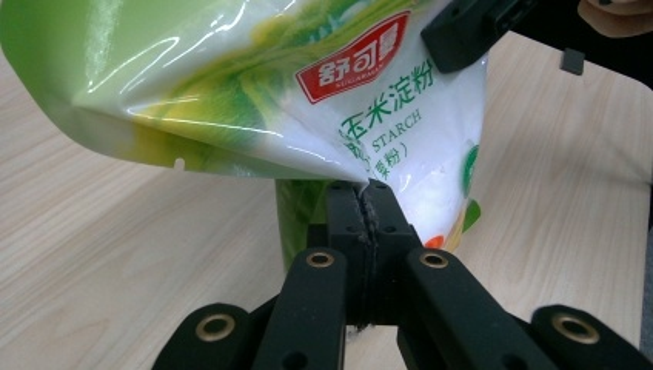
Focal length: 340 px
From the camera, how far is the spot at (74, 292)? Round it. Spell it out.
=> Seven inches.
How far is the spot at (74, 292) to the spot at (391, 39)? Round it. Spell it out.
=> Eight inches.
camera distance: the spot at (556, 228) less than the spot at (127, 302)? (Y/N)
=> N.
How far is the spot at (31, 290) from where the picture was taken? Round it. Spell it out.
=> Seven inches.
